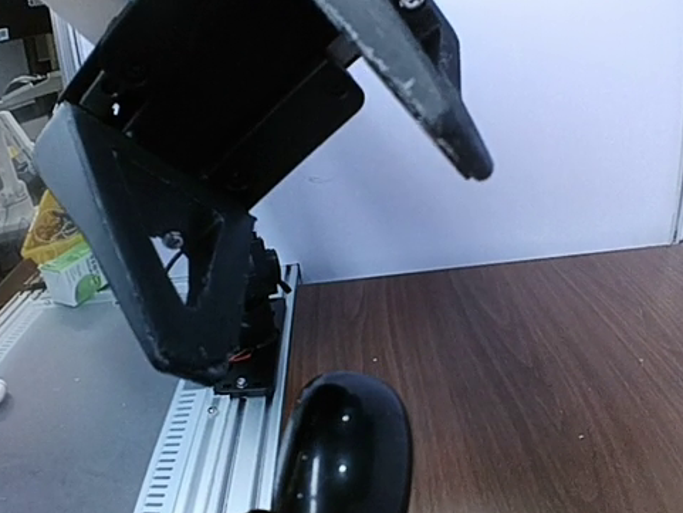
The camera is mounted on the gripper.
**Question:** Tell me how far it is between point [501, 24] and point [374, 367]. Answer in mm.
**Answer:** 511 millimeters

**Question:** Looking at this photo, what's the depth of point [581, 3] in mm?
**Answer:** 608 millimeters

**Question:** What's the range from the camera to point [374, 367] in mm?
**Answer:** 530 millimeters

